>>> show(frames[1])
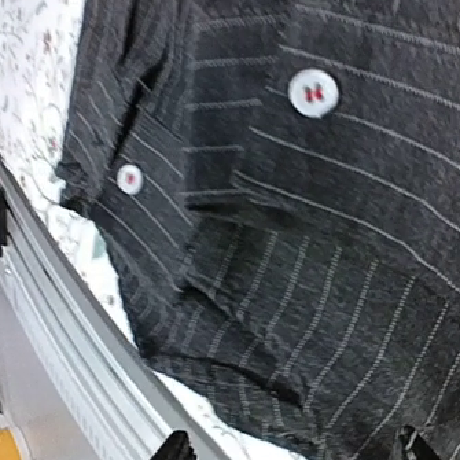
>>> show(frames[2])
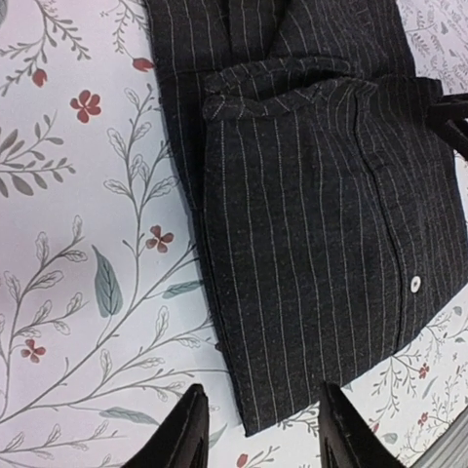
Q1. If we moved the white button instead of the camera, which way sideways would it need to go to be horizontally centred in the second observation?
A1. left

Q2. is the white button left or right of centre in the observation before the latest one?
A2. right

